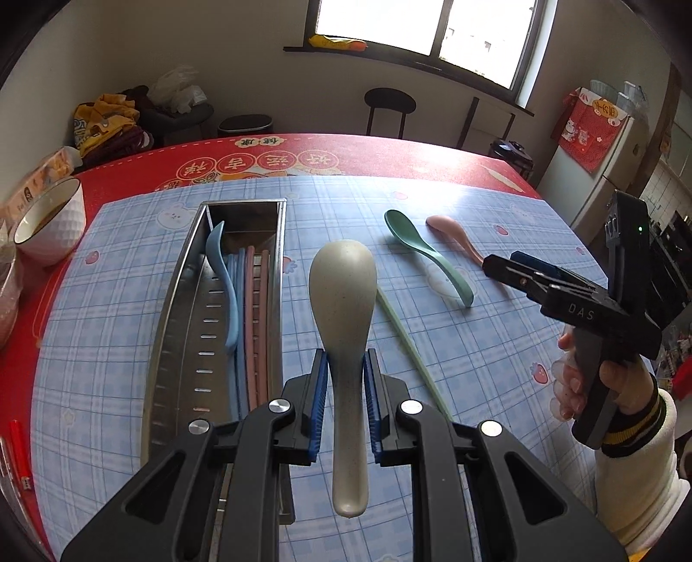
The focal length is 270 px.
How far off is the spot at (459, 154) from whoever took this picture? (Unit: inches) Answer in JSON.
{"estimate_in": 23.0}
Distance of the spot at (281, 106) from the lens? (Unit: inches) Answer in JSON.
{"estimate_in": 38.5}
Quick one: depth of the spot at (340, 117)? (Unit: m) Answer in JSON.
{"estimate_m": 1.089}
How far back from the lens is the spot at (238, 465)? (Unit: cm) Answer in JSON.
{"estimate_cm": 5.1}
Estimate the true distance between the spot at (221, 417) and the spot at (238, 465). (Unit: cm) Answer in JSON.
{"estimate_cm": 14.1}
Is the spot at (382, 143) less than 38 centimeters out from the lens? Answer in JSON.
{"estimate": false}
